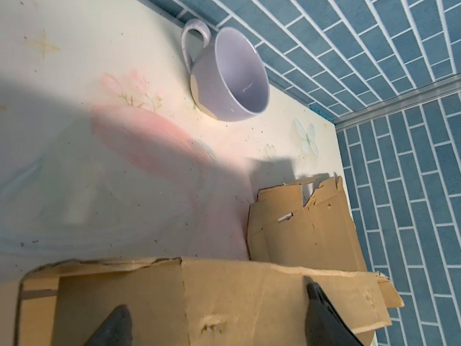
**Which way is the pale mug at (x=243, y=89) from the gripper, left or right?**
Pretty sure it's right.

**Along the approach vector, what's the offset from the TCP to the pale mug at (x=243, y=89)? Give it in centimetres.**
I'd say 36.8 centimetres.

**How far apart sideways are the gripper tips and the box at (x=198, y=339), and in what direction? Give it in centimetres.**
From here, 0.6 centimetres left.

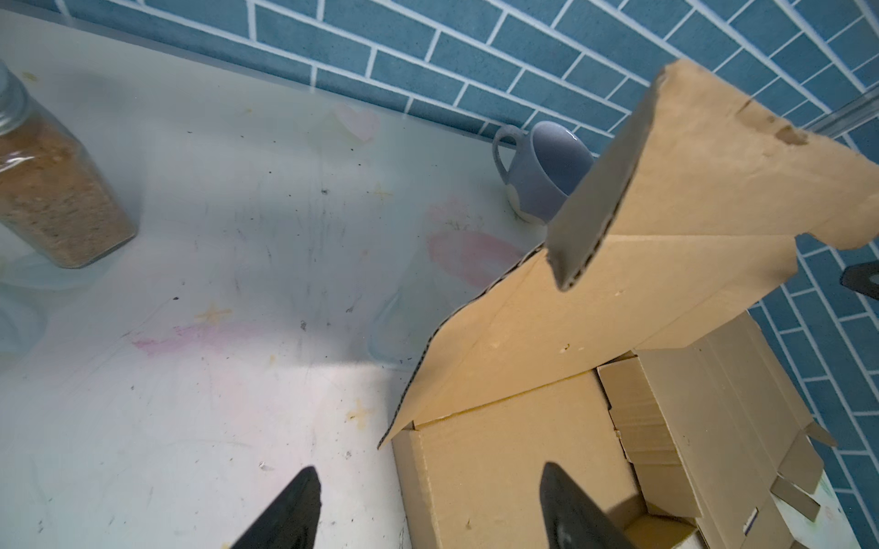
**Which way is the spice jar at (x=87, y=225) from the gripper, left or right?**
Pretty sure it's left.

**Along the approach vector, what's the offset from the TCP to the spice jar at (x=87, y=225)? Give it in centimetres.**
I'd say 13.8 centimetres.

